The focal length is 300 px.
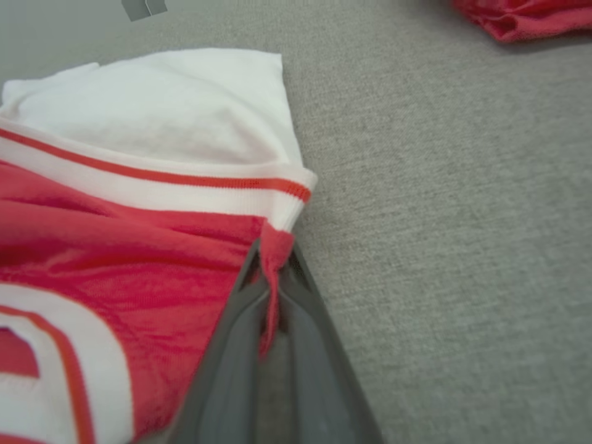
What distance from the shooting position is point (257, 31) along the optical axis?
186mm

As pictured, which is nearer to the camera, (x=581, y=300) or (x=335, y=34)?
(x=581, y=300)

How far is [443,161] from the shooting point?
0.11 m

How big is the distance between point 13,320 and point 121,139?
0.226 feet

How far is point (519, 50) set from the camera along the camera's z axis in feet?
0.46

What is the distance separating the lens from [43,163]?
0.356 feet

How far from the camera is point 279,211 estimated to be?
3.52 inches

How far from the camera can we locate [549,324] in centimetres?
8.0

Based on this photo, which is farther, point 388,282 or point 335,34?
point 335,34

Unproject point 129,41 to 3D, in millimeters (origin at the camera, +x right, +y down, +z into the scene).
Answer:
(-125, -137, 214)

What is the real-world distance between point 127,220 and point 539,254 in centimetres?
12.4

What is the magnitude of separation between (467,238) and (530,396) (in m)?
0.04

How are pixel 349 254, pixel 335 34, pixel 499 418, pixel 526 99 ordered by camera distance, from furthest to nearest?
1. pixel 335 34
2. pixel 526 99
3. pixel 349 254
4. pixel 499 418

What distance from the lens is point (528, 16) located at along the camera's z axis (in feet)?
0.45

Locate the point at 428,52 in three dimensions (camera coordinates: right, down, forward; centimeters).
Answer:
(6.2, -7.9, 14.7)

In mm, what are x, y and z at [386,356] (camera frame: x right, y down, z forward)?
(23, 34, 79)

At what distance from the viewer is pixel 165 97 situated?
0.11 metres

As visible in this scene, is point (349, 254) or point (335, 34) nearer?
point (349, 254)

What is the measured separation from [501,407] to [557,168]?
0.248 ft

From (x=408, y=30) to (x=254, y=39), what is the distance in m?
0.09

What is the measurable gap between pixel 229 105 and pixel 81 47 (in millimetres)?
216

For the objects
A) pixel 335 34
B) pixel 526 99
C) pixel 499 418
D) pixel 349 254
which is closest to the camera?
pixel 499 418

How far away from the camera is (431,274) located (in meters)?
0.09
